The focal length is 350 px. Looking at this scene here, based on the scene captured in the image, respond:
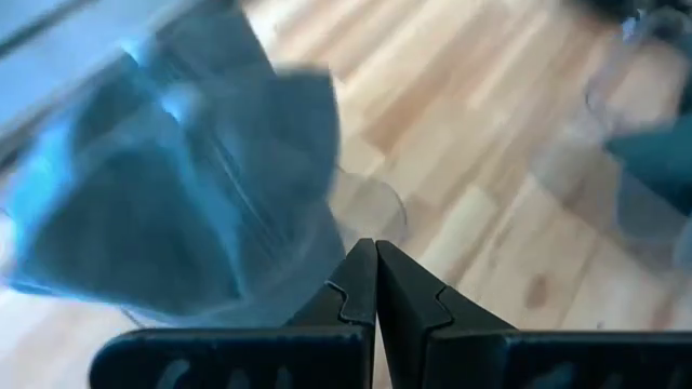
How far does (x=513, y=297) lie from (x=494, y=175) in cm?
12.7

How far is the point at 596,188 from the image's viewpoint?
378 mm

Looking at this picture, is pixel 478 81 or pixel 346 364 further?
pixel 478 81

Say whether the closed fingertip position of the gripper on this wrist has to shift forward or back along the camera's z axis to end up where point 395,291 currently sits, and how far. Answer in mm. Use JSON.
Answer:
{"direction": "back", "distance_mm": 31}

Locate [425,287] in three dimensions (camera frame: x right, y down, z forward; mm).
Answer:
(16, 19, 74)

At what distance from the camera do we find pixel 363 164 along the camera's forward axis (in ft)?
1.213

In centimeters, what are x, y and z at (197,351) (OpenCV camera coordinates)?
(-1.5, 1.5, 3.5)

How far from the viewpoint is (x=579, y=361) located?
3.6 cm

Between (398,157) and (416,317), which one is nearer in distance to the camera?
(416,317)

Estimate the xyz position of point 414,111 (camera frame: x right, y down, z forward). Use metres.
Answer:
(0.075, -0.098, 0.398)

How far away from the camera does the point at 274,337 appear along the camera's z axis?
35 millimetres

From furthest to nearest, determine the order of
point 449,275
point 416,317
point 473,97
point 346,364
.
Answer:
point 473,97 > point 449,275 > point 416,317 > point 346,364

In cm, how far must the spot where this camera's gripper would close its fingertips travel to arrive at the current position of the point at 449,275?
24.6

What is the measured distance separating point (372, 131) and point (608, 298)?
28.7 centimetres

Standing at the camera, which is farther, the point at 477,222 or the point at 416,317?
the point at 477,222

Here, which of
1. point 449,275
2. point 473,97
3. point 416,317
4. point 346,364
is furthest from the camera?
point 473,97

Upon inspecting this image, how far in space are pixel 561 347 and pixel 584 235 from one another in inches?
15.39

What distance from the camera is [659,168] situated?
0.271 m

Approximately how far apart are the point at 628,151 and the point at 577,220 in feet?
0.380

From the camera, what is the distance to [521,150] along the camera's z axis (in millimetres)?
389

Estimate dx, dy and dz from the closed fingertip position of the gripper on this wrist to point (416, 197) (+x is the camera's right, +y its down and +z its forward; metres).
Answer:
(0.060, -0.020, 0.251)

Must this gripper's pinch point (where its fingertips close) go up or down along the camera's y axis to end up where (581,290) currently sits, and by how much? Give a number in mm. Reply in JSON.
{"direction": "down", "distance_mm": 71}

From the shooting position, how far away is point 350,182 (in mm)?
361

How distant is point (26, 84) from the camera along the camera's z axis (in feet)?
1.205

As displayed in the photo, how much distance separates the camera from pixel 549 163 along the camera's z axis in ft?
1.265

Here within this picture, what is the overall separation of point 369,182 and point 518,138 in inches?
7.13

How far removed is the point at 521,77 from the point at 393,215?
0.248 m
